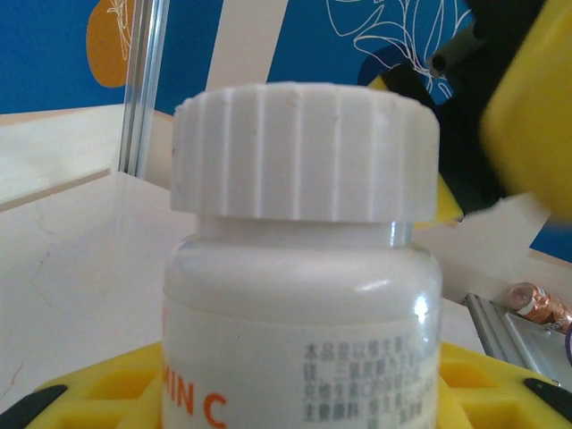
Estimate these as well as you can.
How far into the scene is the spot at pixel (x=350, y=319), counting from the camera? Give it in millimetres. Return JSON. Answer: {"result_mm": 41}
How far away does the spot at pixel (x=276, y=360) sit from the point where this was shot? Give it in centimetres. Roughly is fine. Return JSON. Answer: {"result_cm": 4}
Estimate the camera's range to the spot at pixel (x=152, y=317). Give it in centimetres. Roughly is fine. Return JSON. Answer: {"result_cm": 39}
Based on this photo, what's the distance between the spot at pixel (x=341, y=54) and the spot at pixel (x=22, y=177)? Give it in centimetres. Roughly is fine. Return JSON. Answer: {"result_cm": 53}
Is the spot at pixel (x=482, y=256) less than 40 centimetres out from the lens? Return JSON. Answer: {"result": false}
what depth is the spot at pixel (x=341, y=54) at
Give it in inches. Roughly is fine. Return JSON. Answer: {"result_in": 23}
